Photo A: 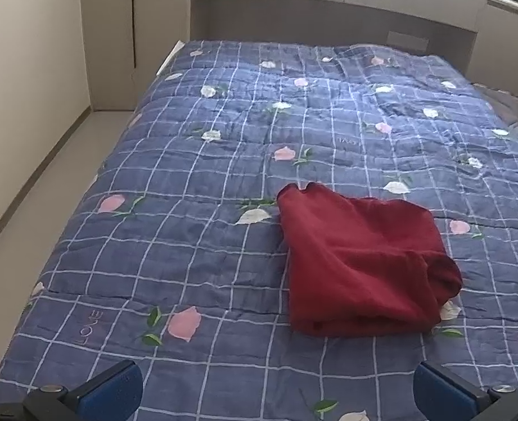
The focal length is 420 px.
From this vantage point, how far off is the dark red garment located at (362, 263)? About 21.3 inches from the camera.
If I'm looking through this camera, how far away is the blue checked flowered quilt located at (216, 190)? Roughly 28.4 inches from the viewpoint.
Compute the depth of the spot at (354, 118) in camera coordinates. I'd say 39.3 inches.
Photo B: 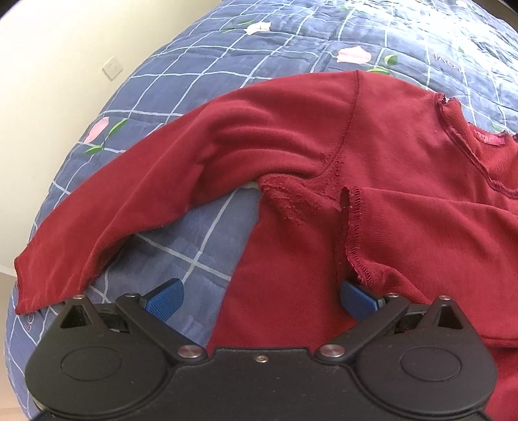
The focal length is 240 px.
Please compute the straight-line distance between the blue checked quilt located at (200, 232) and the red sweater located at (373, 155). Looks like 6.0 inches.
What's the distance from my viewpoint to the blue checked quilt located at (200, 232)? That's 7.5 inches.
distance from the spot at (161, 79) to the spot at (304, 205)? Roughly 11.2 inches.
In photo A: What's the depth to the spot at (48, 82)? 63.3 inches or so.
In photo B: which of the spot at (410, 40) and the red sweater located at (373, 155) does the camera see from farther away The spot at (410, 40) is the more distant one.
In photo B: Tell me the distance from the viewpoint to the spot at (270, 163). Its depth is about 6.9 inches.
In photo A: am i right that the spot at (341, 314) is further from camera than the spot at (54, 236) No
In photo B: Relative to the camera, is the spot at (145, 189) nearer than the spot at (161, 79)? Yes
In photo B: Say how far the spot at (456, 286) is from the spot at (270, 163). Around 6.5 inches.
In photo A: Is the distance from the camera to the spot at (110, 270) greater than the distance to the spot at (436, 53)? No
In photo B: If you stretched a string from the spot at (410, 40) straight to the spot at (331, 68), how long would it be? Just about 8.0 inches.
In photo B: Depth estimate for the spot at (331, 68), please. 9.5 inches, roughly.
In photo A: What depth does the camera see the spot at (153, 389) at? About 16.8 inches.
